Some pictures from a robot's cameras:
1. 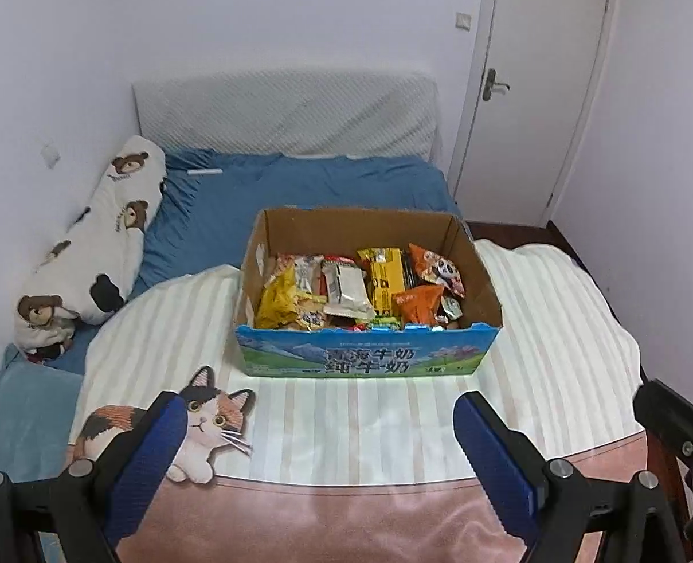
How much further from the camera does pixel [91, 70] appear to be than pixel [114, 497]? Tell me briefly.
About 92.0 centimeters.
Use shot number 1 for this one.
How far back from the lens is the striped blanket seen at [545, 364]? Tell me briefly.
47.3 centimeters or so.
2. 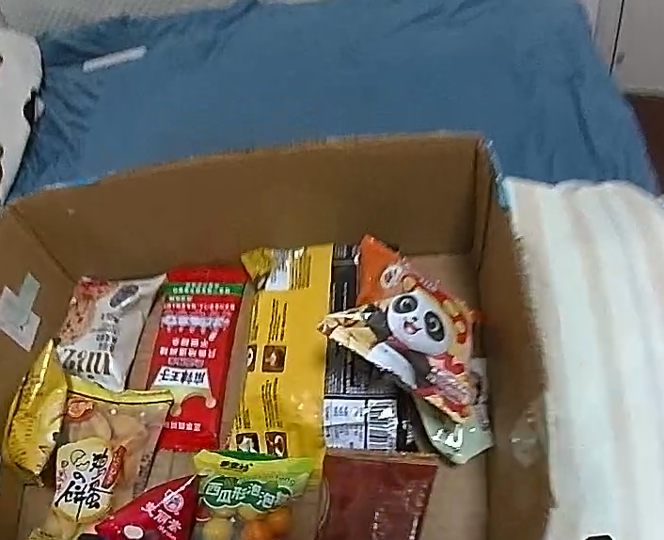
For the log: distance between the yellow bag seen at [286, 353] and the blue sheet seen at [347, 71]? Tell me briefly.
Around 104.5 centimeters.
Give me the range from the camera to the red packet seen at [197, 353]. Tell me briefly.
40.7 centimeters.
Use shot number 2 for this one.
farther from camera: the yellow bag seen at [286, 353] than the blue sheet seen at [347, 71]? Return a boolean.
false
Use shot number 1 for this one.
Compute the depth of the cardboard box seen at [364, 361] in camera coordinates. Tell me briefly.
Its depth is about 43.9 centimeters.
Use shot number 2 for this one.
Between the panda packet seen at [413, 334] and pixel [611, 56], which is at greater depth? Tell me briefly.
Farther: pixel [611, 56]
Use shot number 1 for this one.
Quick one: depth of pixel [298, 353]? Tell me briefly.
It's roughly 41.9 centimeters from the lens.
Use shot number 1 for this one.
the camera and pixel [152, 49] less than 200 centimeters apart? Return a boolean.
true
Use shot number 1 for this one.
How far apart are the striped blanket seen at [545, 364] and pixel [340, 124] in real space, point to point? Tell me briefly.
Straight line: 156.8 centimeters.
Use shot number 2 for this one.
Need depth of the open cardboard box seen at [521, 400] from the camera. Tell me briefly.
About 26.9 centimeters.
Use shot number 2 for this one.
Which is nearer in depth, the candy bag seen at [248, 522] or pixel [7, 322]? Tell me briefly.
The candy bag seen at [248, 522], it seems.
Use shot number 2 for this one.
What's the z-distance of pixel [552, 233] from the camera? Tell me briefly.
Looks like 40.2 centimeters.
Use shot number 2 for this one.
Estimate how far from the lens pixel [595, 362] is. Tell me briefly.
The camera is 33.6 centimeters from pixel [595, 362].
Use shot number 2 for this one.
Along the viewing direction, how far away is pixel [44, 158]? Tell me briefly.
Roughly 129.1 centimeters from the viewpoint.
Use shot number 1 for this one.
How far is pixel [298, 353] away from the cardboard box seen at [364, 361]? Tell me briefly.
Just about 8.5 centimeters.
